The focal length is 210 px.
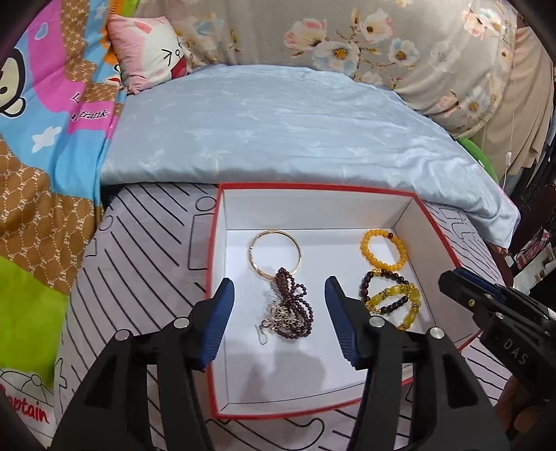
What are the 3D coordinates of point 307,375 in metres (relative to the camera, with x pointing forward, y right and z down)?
(0.142, 0.024, 0.122)

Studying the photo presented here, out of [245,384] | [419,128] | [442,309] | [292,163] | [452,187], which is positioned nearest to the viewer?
[245,384]

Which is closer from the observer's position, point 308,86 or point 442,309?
point 442,309

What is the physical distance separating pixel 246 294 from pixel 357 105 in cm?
67.2

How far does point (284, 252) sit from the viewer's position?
0.730ft

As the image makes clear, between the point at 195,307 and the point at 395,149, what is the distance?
44.8 centimetres

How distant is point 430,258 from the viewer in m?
0.198

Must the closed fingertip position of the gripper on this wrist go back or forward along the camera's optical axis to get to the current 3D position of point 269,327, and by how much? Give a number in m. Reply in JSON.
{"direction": "forward", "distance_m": 0.037}

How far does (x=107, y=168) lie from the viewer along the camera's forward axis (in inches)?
9.04

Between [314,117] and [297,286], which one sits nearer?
[297,286]

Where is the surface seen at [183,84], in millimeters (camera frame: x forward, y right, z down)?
(535, -309, -462)

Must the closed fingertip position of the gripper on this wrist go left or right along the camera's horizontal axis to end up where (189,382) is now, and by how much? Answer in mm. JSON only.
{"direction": "left", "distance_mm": 27}

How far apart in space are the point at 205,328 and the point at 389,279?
20.6 centimetres

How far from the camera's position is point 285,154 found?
11.34 inches

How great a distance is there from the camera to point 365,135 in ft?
1.295

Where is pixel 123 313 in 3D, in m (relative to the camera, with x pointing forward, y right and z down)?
(0.148, -0.144, 0.082)

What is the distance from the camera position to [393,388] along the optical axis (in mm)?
42

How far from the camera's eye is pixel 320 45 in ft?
2.234

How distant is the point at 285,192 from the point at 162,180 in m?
0.171

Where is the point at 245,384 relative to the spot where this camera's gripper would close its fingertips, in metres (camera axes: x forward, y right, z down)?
(0.001, -0.025, 0.089)

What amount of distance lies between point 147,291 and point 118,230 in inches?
3.85

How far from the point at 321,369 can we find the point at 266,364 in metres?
0.046

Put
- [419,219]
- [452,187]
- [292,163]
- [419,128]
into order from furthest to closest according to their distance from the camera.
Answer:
[419,128]
[452,187]
[292,163]
[419,219]

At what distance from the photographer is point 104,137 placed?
0.254 m

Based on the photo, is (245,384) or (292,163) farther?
(292,163)

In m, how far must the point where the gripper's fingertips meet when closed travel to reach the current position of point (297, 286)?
0.061

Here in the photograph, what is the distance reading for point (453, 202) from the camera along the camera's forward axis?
0.323 metres
